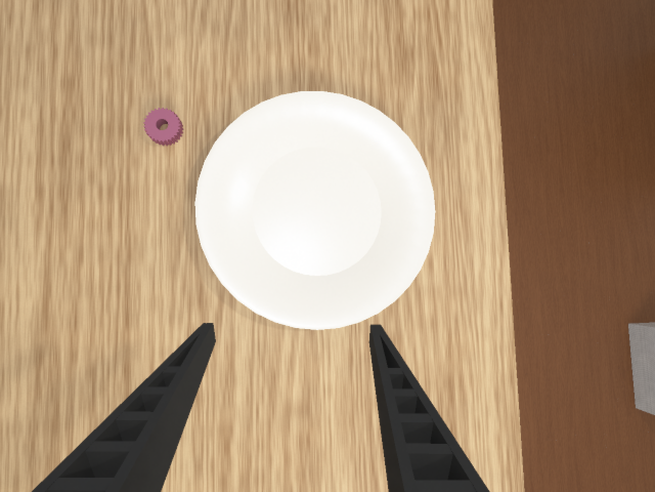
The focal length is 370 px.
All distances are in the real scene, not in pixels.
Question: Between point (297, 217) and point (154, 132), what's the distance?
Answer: About 0.114 meters.

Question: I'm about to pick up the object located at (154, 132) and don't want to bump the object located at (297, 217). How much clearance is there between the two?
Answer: About 0.028 meters.

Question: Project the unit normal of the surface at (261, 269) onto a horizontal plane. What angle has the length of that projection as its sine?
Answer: About 23°.

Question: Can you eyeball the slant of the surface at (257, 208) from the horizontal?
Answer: About 1°.

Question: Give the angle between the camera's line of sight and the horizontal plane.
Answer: About 82°.

